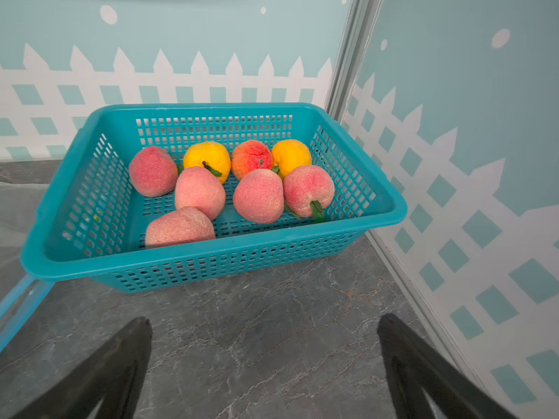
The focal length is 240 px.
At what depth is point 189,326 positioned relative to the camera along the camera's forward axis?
24.8cm

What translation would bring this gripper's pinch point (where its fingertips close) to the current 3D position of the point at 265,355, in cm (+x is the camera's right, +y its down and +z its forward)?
(-0.9, 9.0, 14.7)

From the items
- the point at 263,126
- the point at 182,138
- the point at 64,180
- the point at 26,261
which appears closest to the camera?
the point at 26,261

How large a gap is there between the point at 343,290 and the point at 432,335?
0.11 meters

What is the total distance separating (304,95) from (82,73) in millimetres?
400

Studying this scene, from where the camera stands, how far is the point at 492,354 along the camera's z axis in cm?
29.0

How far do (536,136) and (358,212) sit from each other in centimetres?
17.3

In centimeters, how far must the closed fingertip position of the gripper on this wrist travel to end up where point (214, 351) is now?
17.6

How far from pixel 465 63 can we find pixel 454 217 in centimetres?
17.1

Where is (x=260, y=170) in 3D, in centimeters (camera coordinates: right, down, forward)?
(-2.9, -5.3, 33.3)

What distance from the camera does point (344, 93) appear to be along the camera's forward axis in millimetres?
491

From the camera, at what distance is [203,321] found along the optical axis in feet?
0.83

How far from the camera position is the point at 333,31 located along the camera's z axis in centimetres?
43.5

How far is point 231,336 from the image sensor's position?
0.25m

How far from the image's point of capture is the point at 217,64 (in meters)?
0.41

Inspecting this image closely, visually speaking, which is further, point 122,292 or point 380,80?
point 380,80

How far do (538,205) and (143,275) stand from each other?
1.246 feet

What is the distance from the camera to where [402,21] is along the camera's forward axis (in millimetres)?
358

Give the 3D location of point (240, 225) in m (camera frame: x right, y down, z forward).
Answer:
(-0.059, 0.021, 0.350)

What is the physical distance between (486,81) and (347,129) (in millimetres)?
258

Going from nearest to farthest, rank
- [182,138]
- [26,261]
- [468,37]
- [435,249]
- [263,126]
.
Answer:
[26,261] < [468,37] < [435,249] < [182,138] < [263,126]

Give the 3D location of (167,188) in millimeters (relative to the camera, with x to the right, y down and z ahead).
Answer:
(-168, -30, 337)

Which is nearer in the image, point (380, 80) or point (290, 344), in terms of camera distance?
point (290, 344)

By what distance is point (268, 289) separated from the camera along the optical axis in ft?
0.95

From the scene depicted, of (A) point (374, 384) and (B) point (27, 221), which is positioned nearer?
(A) point (374, 384)

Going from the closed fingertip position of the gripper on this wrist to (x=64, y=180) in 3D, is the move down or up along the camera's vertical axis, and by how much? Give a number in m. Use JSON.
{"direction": "up", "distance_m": 0.075}

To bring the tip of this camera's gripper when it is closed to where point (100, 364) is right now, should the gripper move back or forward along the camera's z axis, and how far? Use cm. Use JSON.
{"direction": "back", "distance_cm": 2.9}
